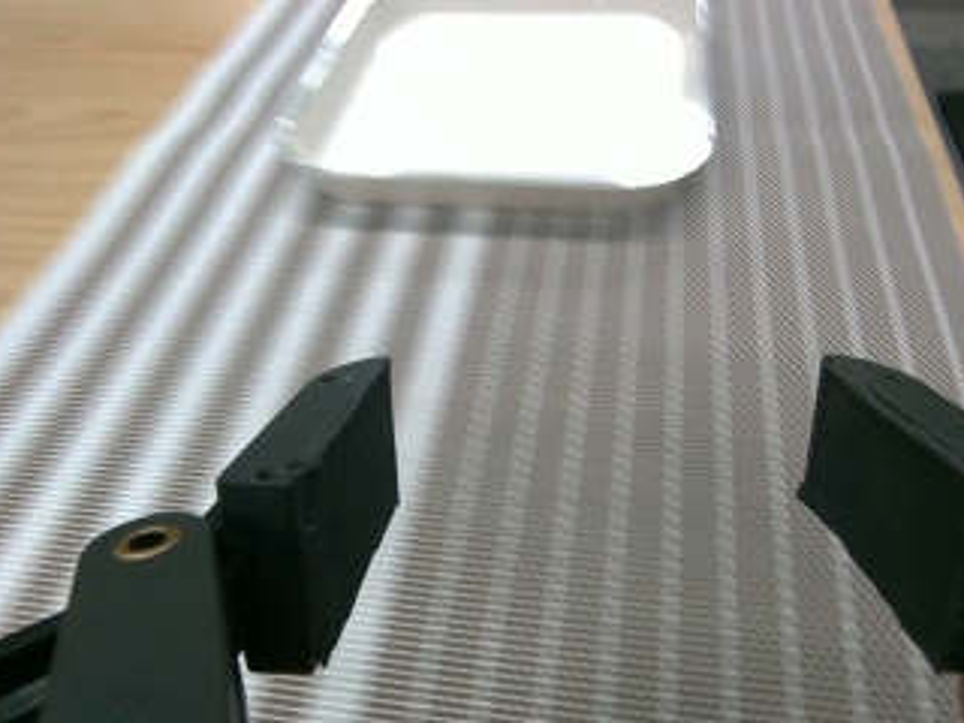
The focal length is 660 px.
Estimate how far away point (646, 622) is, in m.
0.14
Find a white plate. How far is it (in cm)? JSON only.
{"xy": [507, 97], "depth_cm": 27.1}
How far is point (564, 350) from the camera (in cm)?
19.1
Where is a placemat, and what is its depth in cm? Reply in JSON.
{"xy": [591, 302], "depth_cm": 20.2}
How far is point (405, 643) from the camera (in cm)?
14.5
